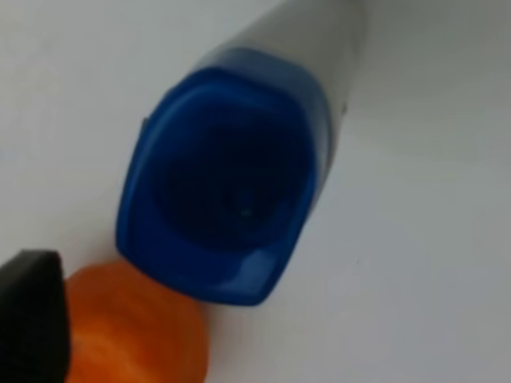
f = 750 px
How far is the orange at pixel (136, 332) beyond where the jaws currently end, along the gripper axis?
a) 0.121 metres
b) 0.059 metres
a
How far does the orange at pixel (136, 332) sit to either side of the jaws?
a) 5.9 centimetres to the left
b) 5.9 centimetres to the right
a
